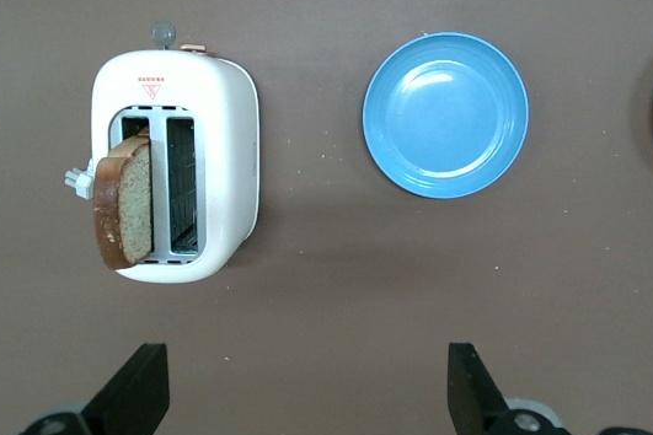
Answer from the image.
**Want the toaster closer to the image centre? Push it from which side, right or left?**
left

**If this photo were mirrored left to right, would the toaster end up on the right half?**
yes

